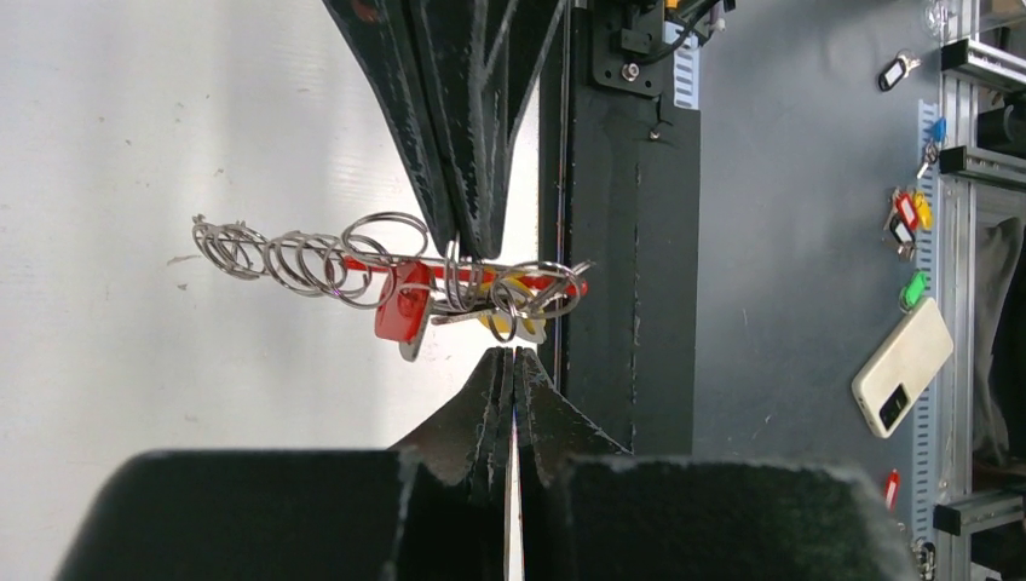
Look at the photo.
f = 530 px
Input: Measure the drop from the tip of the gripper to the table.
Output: approx. 0.224 m
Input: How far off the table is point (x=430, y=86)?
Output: approx. 0.270 m
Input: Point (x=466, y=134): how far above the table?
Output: approx. 0.266 m
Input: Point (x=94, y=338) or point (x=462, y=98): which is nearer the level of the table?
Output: point (x=94, y=338)
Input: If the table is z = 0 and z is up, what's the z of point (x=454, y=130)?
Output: approx. 0.267 m
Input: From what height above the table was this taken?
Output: approx. 0.361 m
